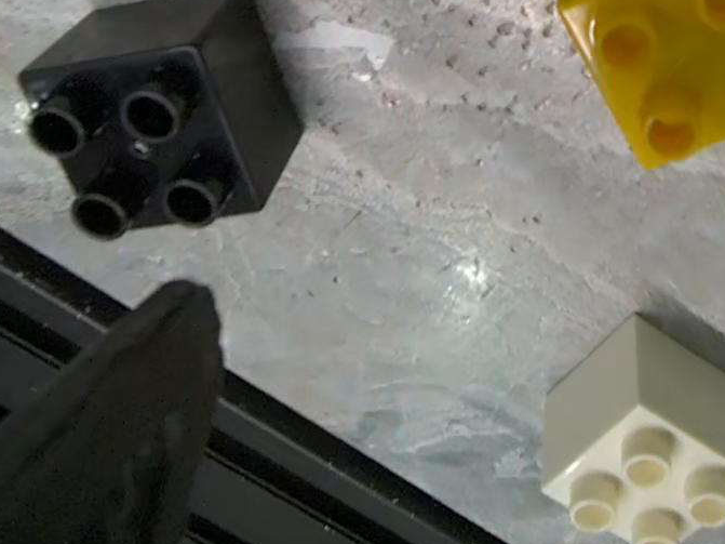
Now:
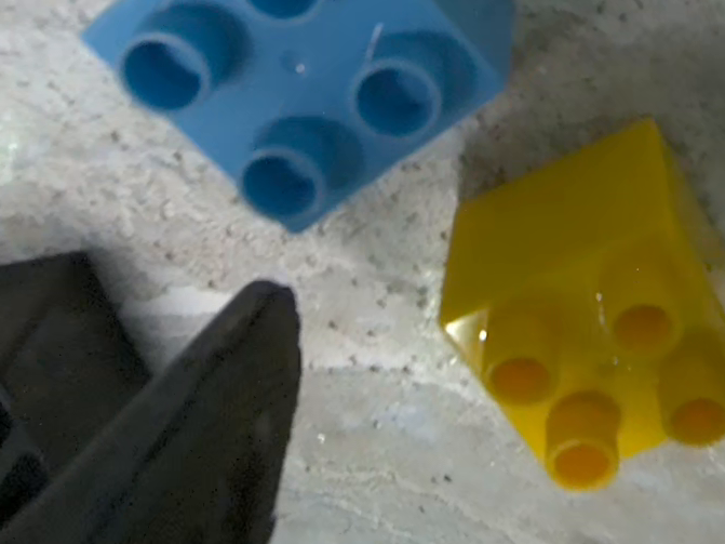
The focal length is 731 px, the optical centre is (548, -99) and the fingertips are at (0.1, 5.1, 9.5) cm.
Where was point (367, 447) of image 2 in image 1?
[470, 184]
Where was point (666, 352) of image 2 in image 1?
out of view
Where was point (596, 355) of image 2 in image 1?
[682, 34]
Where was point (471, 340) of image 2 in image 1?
[583, 26]
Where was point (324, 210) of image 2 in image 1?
out of view
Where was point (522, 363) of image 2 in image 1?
[627, 30]
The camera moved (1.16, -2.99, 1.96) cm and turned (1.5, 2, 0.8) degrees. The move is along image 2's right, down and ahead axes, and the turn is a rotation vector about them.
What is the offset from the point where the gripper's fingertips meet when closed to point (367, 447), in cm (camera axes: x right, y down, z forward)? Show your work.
Same point in image 1: (470, 184)
Lens distortion: small
Corrected for the turn = (470, 184) rotated by (-1.5, -2, -0.8) degrees = (447, 209)
Shift in y = 209 - 447 = -238 px
Pixels from centre = 209 - (-99) = 308 px
Depth = (focal length · move down - pixels from centre · move ahead) / shift = (731 · (-2.99) - 308 · 1.96) / (-238) = (-2185.69 - 603.68) / (-238) = -2789.37 / (-238) = 11.7 cm
Right of the camera ≈ -2.9 cm
Down from the camera ≈ 8.2 cm
From the fingertips = (right, down, depth) - fingertips = (-2.9, 8.2, 11.7) - (0.1, 5.1, 9.5) = (-3.0, 3.1, 2.2) cm
Would the fingertips close on that exact spot? no
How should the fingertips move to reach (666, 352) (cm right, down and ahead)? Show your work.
Same point in image 1: out of view, so can't triangulate
Estimated depth ≈ 8.8 cm
Right of the camera ≈ 1.4 cm
Down from the camera ≈ 5.0 cm
From the fingertips = (right, down, depth) - fingertips = (1.4, 5.0, 8.8) - (0.1, 5.1, 9.5) = (1.3, -0.1, -0.7) cm
Would the fingertips close on that exact spot? yes
